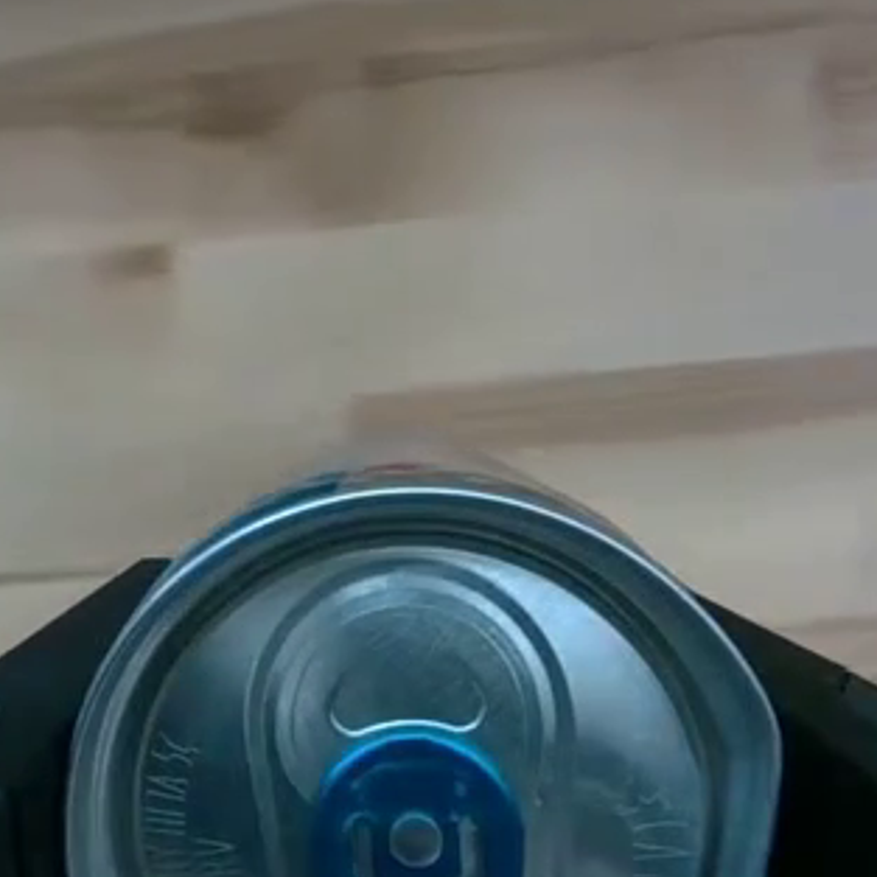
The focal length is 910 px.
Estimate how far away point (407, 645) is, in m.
0.07
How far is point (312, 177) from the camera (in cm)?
24.2
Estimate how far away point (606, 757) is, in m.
0.07
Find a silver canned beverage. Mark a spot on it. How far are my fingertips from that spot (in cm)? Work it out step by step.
Where the fingertips would meet: pixel (404, 610), depth ≈ 10.9 cm
Silver canned beverage: pixel (427, 752), depth ≈ 6.9 cm
Ahead = object depth - fingertip depth = 6.9 - 10.9 = -4.0 cm
Right of the fingertips ≈ -0.2 cm
Down from the fingertips ≈ 0.4 cm
Distance = sqrt(ahead^2 + right^2 + down^2) = sqrt((-4.0)^2 + (-0.2)^2 + 0.4^2) = 4.0 cm
